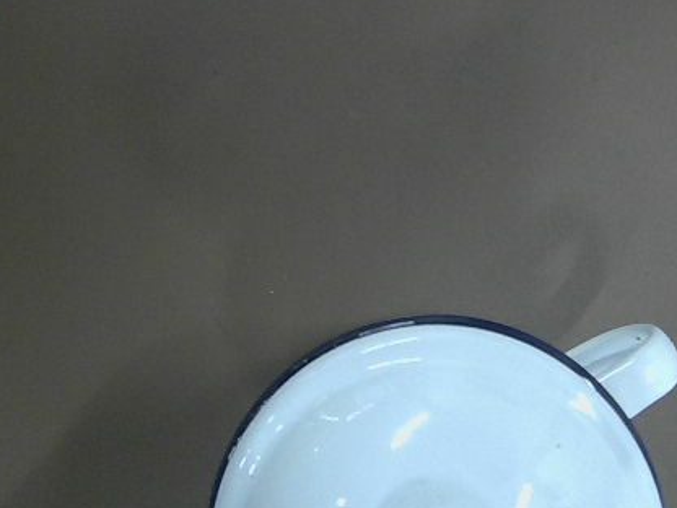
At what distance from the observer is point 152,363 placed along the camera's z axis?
0.287m

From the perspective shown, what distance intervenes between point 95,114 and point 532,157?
16.6cm

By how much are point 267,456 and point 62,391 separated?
0.462 feet

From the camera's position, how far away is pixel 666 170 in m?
0.274

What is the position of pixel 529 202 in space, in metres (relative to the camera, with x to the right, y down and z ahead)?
(0.071, -0.019, 0.277)

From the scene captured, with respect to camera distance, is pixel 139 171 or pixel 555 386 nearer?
pixel 555 386

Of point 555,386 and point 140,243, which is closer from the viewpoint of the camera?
point 555,386

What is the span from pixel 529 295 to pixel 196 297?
124 millimetres

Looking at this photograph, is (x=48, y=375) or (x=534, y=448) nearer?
(x=534, y=448)

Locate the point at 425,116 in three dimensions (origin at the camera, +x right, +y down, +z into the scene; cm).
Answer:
(3.3, -5.2, 28.1)

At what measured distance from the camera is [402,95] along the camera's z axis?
0.282 meters

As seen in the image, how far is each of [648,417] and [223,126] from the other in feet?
0.626

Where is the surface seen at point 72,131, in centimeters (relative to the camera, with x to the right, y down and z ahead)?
(-10.1, -4.7, 29.1)

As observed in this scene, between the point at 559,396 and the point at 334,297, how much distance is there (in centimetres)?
12.2

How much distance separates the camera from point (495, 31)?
11.00 inches

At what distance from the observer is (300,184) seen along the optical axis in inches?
11.19

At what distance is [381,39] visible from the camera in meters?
0.283

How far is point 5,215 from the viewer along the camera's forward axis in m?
0.293

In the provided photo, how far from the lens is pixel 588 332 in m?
0.275

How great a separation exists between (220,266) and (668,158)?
6.75 inches

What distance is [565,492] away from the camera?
0.561 feet
